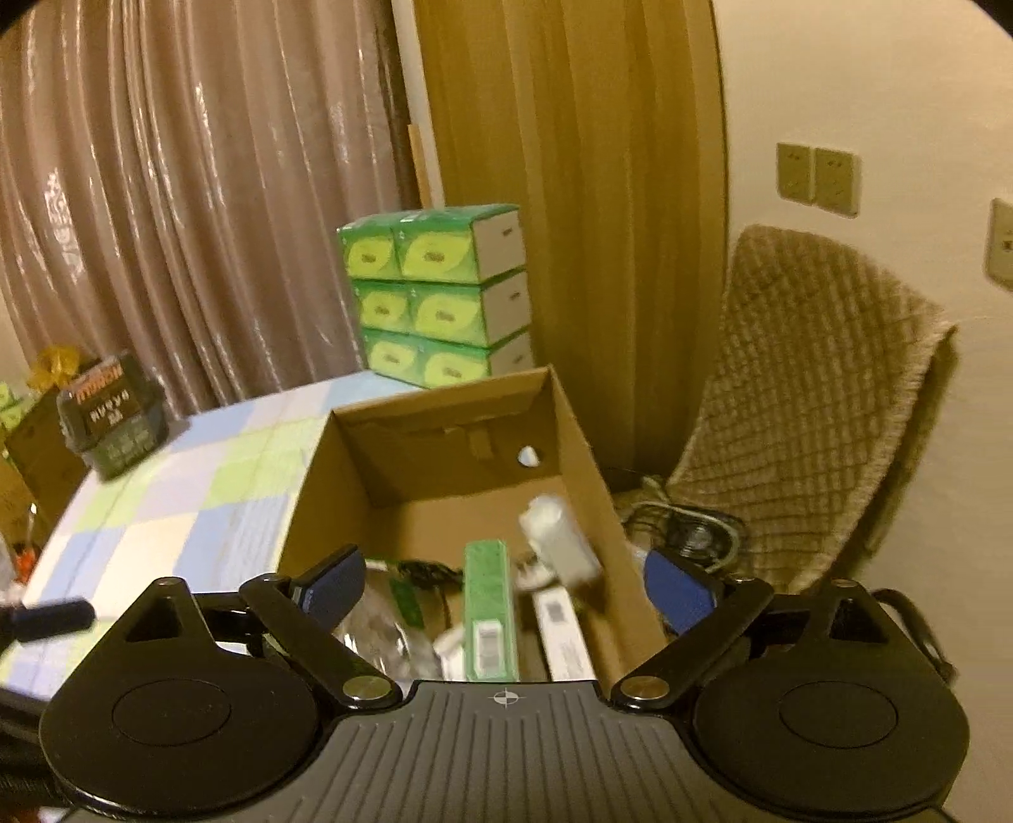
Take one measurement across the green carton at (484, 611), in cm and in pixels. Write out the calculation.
Actual size ≈ 3.4 cm
Edges: (463, 612), (516, 610)
Size in the image = √((516 − 463)² + (612 − 610)²) = 53 px
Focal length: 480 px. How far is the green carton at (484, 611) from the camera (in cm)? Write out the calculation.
Depth = focal length × actual size / size in the image = 480 × 3.4 / 53 = 30.8 cm
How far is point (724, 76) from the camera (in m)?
0.577
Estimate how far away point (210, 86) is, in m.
0.973
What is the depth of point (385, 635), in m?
0.302
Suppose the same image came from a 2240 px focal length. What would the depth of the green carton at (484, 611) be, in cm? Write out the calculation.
Depth = focal length × actual size / size in the image = 2240 × 3.4 / 53 = 143.7 cm
